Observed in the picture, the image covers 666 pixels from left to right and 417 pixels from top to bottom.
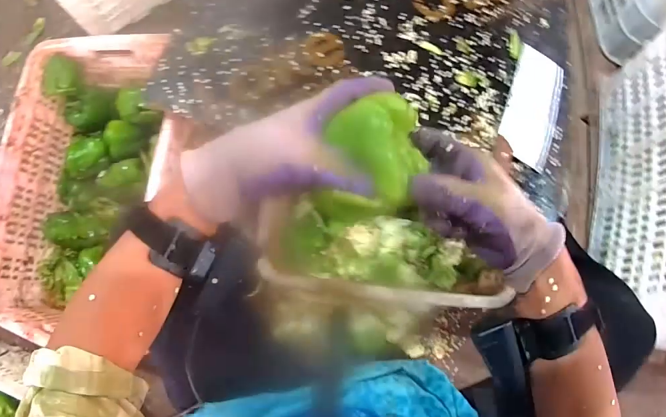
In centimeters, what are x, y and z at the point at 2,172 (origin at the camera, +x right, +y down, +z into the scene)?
(-56.9, -5.6, 54.4)

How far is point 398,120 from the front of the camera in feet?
0.962

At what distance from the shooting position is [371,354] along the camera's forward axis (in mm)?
770

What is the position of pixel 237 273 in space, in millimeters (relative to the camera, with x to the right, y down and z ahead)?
(-74, 51, 313)

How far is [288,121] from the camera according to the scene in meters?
0.288

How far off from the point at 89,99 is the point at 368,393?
0.704m

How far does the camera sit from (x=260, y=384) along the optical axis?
0.494m

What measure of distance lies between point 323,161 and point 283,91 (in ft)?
0.944

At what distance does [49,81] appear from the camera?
60.4cm

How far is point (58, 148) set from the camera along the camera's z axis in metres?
0.703

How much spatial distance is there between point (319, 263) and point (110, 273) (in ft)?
1.339

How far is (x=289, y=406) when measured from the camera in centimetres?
37.8

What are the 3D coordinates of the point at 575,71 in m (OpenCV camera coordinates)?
(0.615, -0.318, 0.847)

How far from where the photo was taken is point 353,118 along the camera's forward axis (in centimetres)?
28.6

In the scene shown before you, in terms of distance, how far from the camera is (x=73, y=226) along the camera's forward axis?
0.677 m
